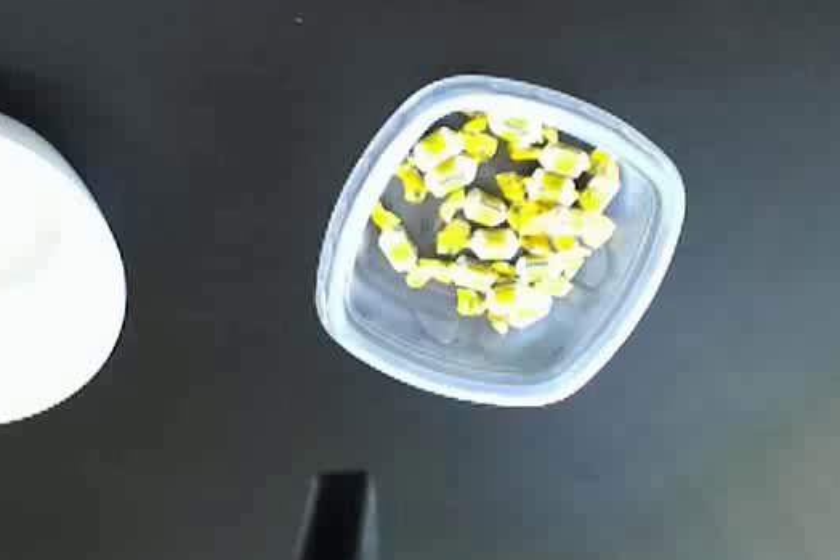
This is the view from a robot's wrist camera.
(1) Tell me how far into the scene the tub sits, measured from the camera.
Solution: about 0.664 meters
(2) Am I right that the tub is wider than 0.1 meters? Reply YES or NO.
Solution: YES
